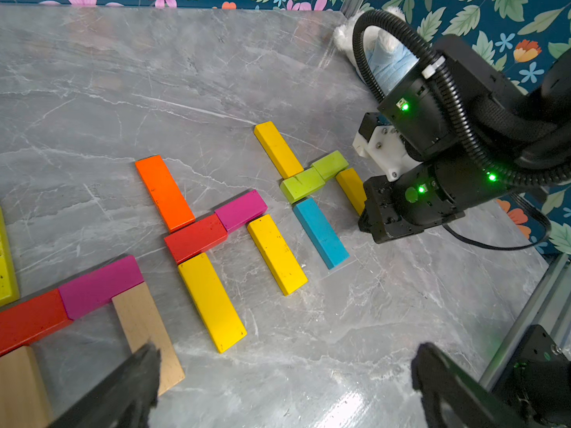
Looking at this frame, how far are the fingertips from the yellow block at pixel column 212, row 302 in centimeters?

19.0 centimeters.

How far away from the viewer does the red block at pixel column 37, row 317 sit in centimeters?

21.3 centimeters.

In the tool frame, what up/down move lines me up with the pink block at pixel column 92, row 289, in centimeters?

Down: 7.9 centimeters.

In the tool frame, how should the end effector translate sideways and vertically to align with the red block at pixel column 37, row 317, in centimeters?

Left: 20.7 centimeters, down: 8.3 centimeters.

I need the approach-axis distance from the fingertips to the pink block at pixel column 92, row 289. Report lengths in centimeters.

11.6 centimeters.

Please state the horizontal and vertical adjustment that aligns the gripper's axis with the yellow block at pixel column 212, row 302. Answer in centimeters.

Left: 8.0 centimeters, down: 11.1 centimeters.

